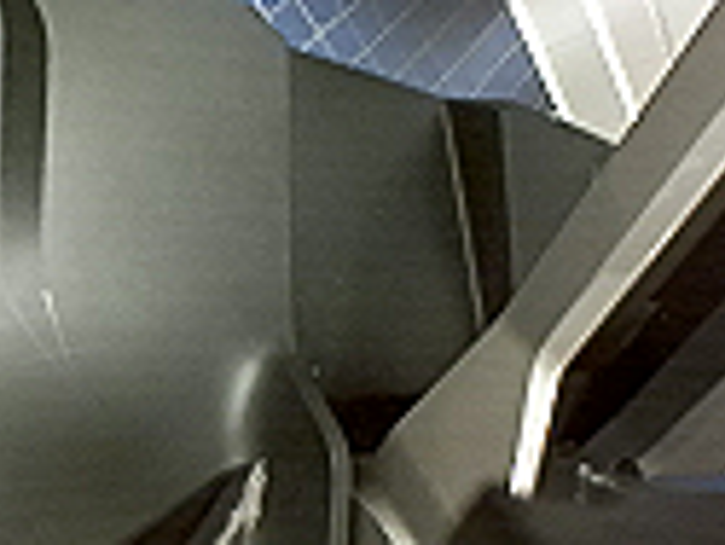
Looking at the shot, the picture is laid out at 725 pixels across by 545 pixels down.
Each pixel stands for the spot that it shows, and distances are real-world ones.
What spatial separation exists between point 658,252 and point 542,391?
6.5 cm

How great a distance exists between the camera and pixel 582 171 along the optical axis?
495 mm

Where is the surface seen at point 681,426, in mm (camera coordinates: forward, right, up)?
(180, 105, -51)

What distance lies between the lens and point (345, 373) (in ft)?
1.087

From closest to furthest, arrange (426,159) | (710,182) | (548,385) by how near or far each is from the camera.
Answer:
(710,182)
(548,385)
(426,159)

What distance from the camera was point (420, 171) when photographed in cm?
41.6

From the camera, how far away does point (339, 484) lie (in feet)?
0.760

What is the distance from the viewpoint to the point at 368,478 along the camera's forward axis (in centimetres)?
24.7

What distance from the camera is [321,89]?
37.1 centimetres

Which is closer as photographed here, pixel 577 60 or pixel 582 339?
pixel 582 339

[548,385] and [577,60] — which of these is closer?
[548,385]

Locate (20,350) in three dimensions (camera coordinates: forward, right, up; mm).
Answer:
(196, -137, -31)

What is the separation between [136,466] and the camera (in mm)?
218

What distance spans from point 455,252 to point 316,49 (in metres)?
0.354

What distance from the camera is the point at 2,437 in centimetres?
18.7

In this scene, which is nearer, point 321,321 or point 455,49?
point 321,321

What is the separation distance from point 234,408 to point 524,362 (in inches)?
5.38

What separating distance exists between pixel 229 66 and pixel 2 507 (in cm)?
23.0

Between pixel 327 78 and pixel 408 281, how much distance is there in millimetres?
158

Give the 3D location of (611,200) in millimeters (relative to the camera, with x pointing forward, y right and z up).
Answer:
(191, 87, 25)

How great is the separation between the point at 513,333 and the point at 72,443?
187 millimetres

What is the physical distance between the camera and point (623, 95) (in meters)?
0.891

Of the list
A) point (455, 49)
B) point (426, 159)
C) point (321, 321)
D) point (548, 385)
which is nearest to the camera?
point (548, 385)
